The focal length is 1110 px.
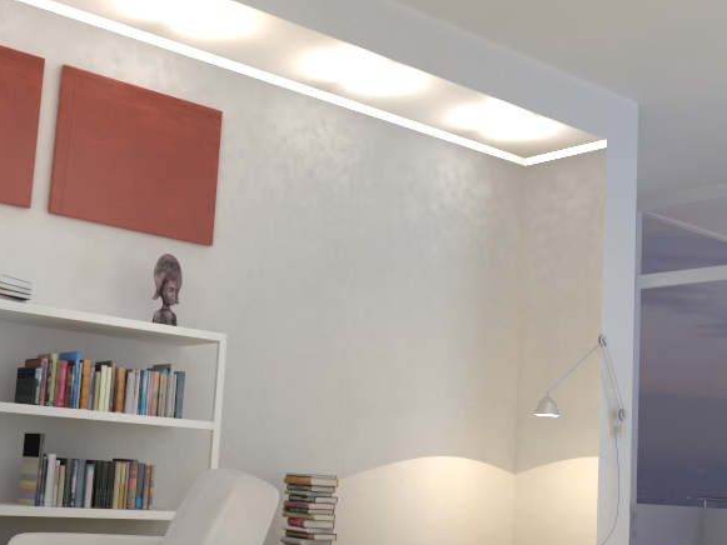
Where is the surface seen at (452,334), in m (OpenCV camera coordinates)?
(0.60, 0.42, 7.55)

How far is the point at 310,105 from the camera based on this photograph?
6.92 metres

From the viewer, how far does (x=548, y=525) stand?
24.7 ft

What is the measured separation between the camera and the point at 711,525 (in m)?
10.7

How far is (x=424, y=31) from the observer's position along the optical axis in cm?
663

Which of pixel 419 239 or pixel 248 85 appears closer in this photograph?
pixel 248 85

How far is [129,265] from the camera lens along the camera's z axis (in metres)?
5.96

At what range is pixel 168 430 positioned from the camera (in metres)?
6.00

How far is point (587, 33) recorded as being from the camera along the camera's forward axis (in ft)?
22.4

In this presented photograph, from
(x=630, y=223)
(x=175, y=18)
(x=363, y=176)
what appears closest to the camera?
(x=175, y=18)

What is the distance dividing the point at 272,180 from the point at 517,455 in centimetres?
272

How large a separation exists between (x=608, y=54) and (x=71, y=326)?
3.79 m

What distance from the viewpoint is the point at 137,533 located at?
5.81 m

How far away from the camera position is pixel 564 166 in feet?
26.0

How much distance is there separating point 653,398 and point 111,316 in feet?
31.2

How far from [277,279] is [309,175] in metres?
0.71

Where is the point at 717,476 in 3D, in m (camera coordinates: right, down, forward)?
(4.16, 2.41, 13.24)

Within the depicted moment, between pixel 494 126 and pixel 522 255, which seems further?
pixel 522 255

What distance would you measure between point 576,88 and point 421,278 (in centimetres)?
163

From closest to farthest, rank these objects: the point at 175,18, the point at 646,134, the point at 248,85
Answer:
the point at 175,18 < the point at 248,85 < the point at 646,134

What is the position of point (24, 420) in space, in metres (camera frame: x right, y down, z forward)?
(-1.70, 0.74, 5.46)

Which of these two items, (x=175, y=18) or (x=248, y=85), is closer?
(x=175, y=18)

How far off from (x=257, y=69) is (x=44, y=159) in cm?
155
